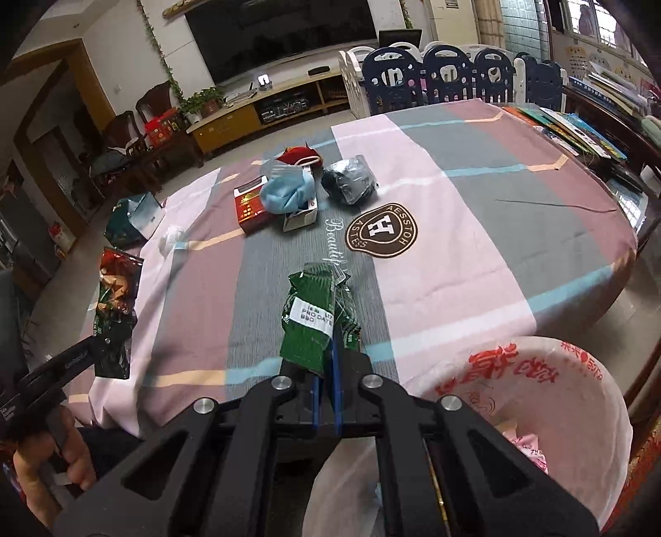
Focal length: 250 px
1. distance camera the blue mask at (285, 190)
About 0.282 meters
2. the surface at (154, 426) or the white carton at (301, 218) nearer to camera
The surface at (154, 426)
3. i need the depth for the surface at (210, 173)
About 0.534 meters
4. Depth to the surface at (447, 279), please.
About 0.213 meters
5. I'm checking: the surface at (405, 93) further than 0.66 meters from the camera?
Yes
